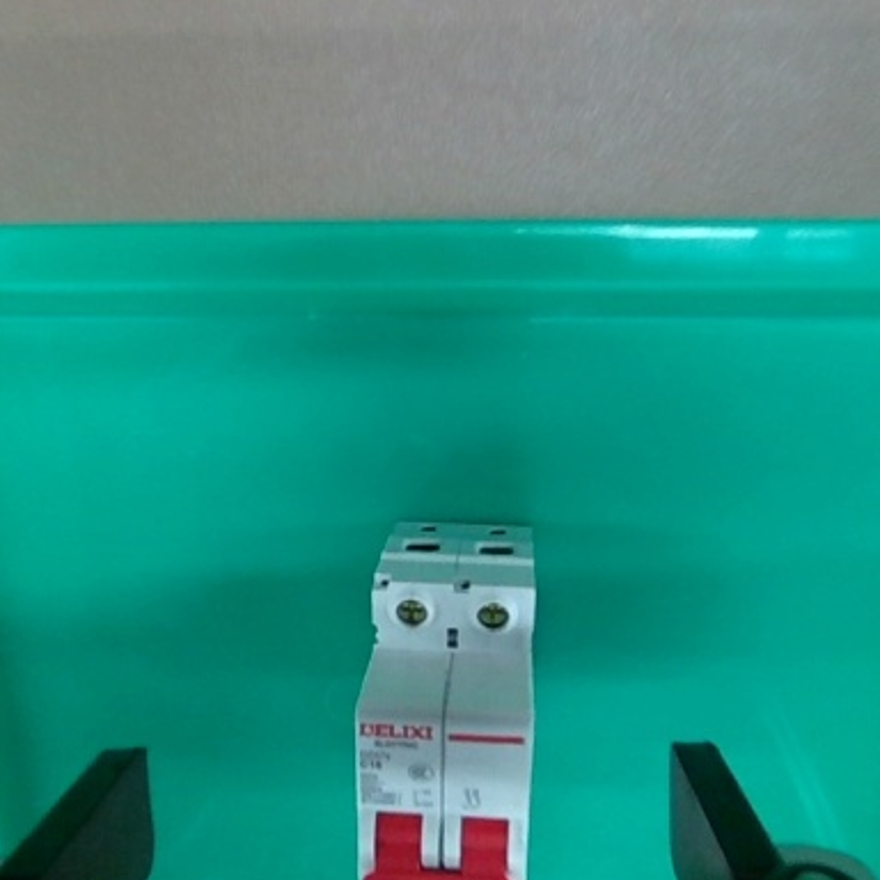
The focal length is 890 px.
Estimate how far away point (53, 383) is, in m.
0.226
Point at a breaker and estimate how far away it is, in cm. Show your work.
Pixel: (452, 709)
Edge pixels: (356, 719), (532, 721)
Apparent size = sqrt((532 - 356)^2 + (721 - 719)^2) = 176 px
Actual size: about 3.5 cm
Distance = focal length * actual size / apparent size = 890 * 3.5 / 176 = 17.7 cm
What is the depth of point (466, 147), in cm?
20.6
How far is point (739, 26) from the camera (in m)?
0.195
